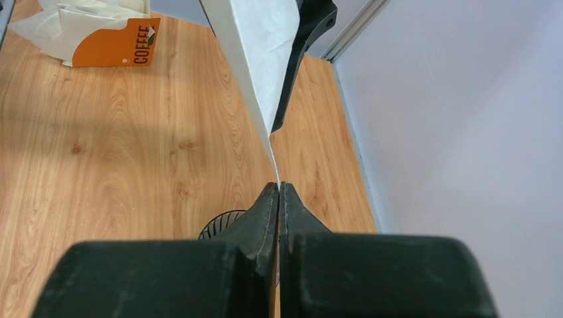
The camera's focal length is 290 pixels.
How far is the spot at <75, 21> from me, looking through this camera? About 41.3 centimetres
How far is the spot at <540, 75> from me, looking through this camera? About 44.3 centimetres
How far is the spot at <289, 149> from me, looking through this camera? About 63.7 centimetres
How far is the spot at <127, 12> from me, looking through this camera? About 44.4 centimetres
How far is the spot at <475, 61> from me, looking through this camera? About 52.7 centimetres
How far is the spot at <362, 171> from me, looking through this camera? About 72.3 centimetres
